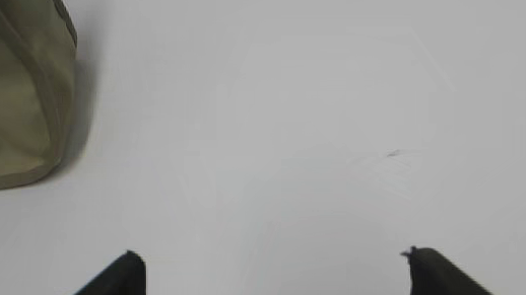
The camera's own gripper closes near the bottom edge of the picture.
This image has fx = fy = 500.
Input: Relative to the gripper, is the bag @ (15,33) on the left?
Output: yes
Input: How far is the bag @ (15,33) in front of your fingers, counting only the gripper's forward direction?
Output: 0.241 metres
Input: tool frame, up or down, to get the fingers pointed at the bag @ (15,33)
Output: up
